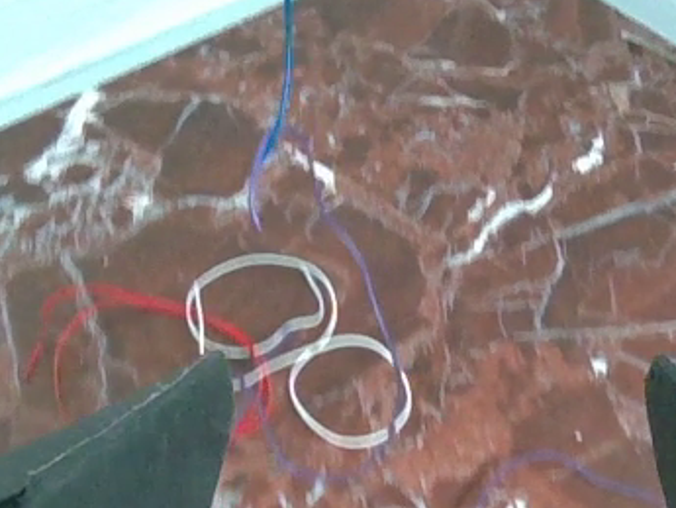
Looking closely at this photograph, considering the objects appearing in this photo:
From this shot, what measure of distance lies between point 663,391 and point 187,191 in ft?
1.35

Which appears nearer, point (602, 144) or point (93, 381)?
point (93, 381)

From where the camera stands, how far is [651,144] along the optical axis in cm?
58.1

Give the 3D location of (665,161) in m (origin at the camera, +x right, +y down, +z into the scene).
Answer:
(0.255, -0.072, 0.572)

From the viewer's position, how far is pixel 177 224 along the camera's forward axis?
491 millimetres

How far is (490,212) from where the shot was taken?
52.0 cm

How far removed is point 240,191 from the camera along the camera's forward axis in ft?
1.68

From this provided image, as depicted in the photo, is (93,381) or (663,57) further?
(663,57)

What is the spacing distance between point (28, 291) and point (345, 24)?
332 mm

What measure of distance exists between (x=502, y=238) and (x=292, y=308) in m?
0.15

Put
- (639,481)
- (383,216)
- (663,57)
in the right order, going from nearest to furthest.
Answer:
(639,481) → (383,216) → (663,57)

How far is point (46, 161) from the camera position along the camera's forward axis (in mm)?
514

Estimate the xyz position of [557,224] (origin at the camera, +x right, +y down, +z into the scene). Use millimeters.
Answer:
(153, -20, 519)

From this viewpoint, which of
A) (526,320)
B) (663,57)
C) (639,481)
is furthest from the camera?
(663,57)

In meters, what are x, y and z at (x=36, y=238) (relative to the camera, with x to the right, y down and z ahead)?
(-0.175, -0.009, 0.475)

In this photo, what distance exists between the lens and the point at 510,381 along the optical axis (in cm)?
43.8

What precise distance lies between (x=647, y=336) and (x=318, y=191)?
9.21 inches

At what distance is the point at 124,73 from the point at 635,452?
1.410ft

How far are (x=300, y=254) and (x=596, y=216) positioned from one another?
0.693 feet

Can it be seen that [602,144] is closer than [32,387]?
No

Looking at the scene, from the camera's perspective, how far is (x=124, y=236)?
0.48m

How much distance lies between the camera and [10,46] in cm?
53.6

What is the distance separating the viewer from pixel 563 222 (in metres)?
0.52
